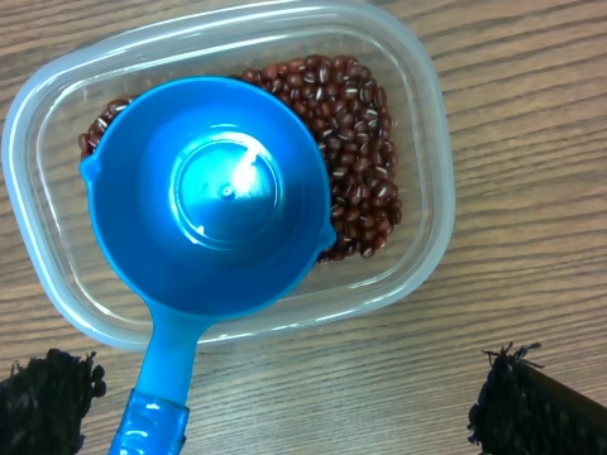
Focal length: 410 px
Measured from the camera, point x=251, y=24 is 0.136 m away.
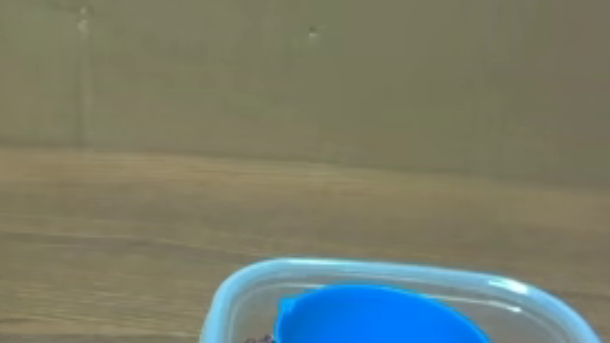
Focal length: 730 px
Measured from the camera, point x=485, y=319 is 0.357 m away.
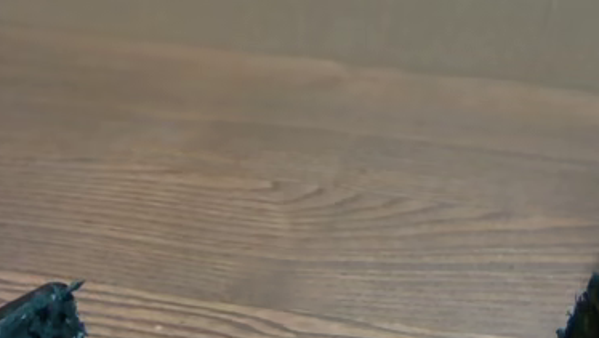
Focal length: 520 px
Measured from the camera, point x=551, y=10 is 0.538 m away.
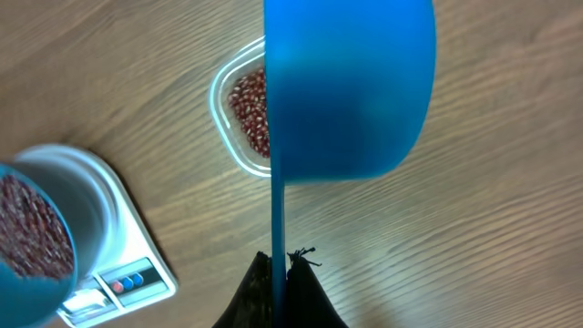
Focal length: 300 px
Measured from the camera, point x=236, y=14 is 0.314 m away.
